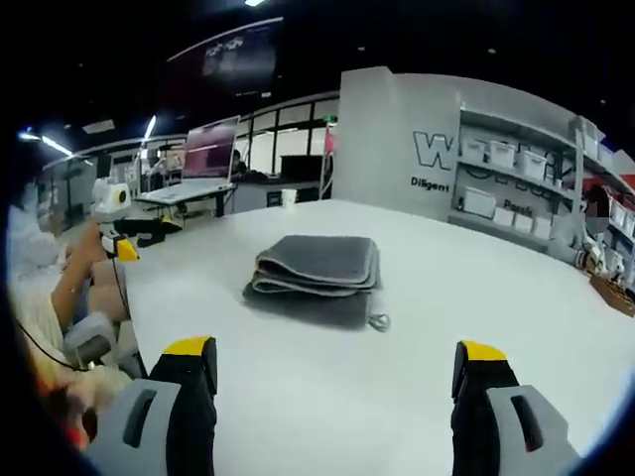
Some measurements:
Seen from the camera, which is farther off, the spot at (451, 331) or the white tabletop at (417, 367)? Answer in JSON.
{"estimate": "spot at (451, 331)"}

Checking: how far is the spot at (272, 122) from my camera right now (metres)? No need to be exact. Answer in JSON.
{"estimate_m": 4.27}

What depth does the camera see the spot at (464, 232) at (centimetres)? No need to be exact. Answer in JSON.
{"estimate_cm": 84}

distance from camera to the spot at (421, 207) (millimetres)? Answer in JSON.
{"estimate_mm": 2580}

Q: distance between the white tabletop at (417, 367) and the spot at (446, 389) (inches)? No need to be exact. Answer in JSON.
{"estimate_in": 2}

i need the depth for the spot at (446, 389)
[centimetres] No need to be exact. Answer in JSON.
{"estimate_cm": 16}

